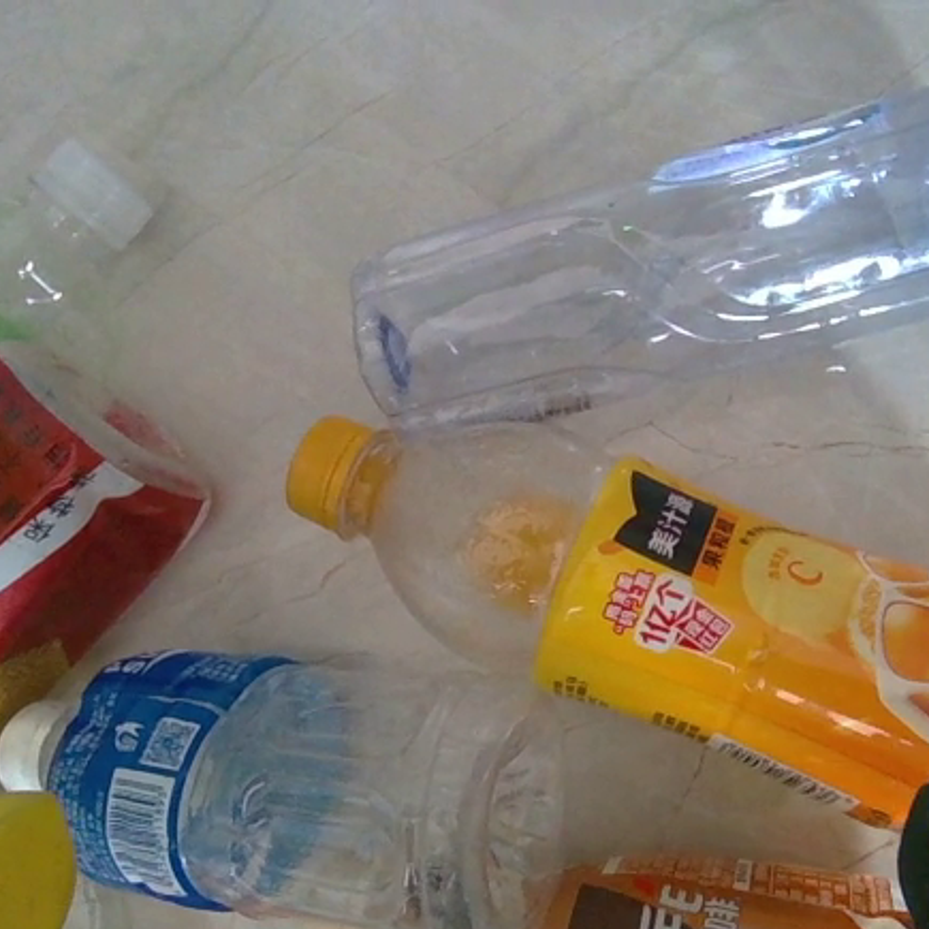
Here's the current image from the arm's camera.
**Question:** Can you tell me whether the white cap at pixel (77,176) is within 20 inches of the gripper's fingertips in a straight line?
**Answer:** yes

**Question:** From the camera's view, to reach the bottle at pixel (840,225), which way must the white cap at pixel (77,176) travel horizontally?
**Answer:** right

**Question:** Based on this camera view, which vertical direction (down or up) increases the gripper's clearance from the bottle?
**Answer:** down

